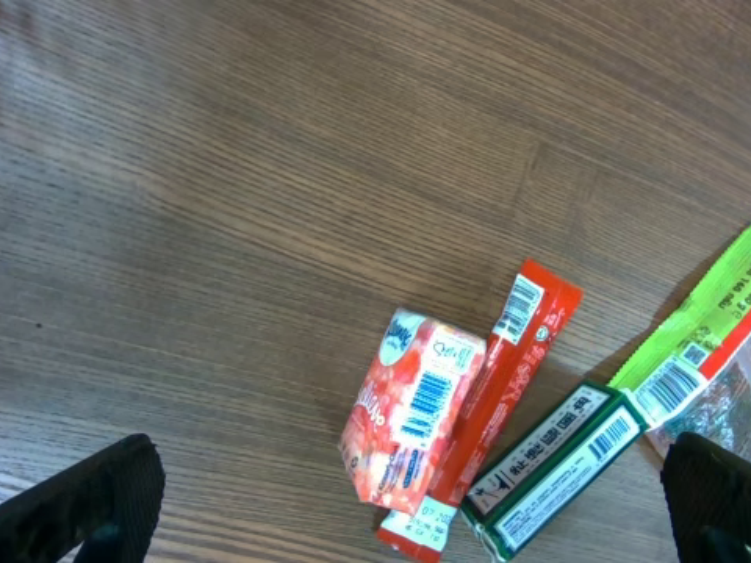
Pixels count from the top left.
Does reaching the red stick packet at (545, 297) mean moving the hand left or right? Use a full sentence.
In this image, the red stick packet at (545, 297) sits on the gripper's right.
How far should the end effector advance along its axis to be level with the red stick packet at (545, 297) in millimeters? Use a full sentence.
Along where the gripper points, the separation between its tips and the red stick packet at (545, 297) is 153 millimeters.
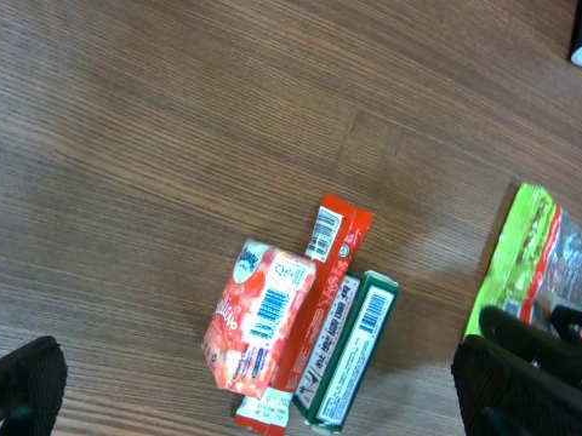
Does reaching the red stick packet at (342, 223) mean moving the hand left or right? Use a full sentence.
In this image, the red stick packet at (342, 223) sits on the gripper's right.
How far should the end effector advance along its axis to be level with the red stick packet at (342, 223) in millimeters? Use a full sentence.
Along where the gripper points, the separation between its tips and the red stick packet at (342, 223) is 153 millimeters.
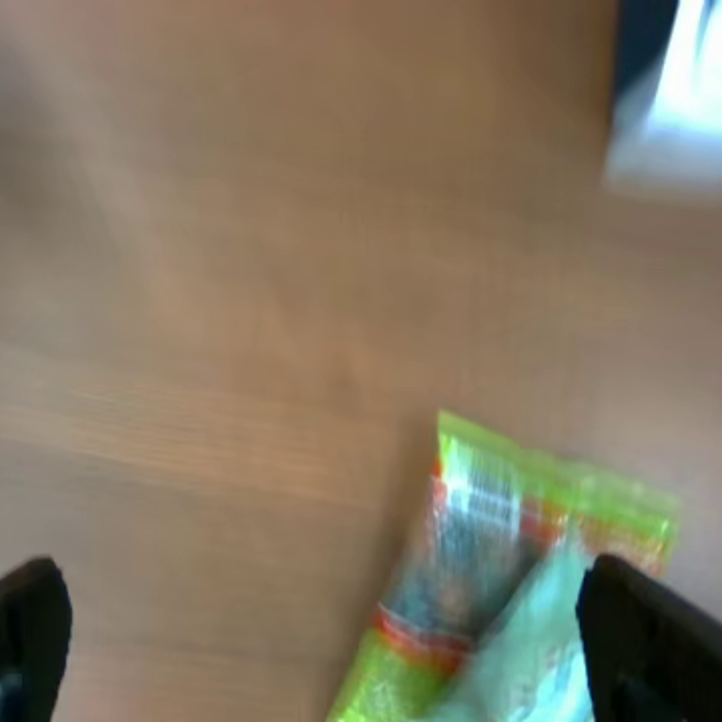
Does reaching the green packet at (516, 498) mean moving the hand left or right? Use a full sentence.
In this image, the green packet at (516, 498) sits on the gripper's right.
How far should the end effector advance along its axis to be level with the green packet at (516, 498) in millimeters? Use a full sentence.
Along where the gripper points, the separation between its tips and the green packet at (516, 498) is 190 millimeters.
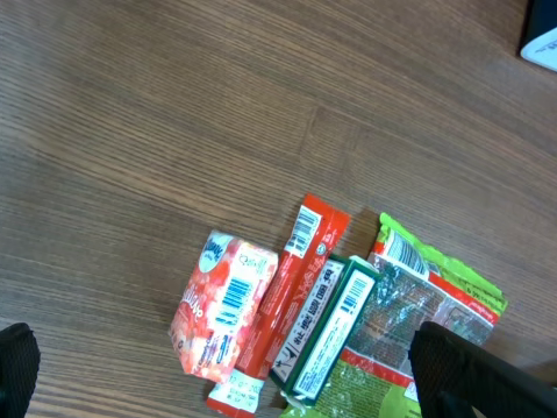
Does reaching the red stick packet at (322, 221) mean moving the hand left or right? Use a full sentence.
In this image, the red stick packet at (322, 221) sits on the gripper's right.
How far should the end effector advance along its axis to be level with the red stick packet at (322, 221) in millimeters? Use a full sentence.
Along where the gripper points, the separation between its tips and the red stick packet at (322, 221) is 154 millimeters.
